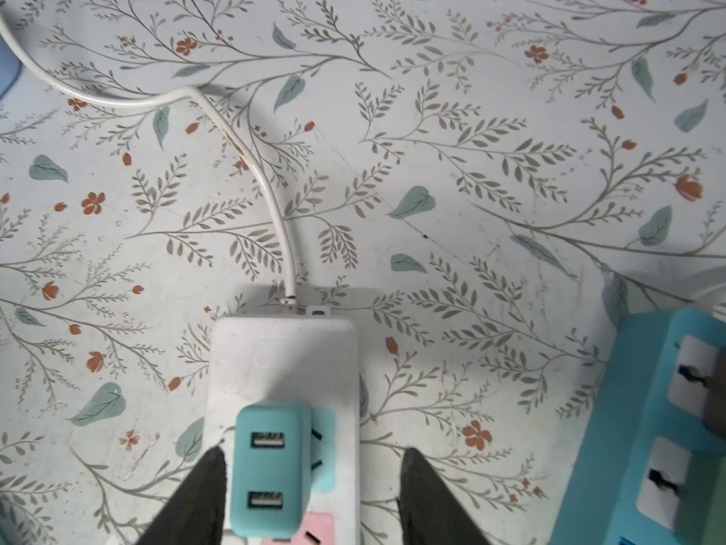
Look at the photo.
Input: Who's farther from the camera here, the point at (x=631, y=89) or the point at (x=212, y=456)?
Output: the point at (x=631, y=89)
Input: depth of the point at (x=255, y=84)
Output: 9.5 inches
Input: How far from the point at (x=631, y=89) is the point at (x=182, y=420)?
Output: 14.1 inches
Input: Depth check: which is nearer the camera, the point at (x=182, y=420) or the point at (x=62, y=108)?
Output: the point at (x=182, y=420)
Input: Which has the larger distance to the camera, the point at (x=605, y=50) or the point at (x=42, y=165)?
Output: the point at (x=605, y=50)
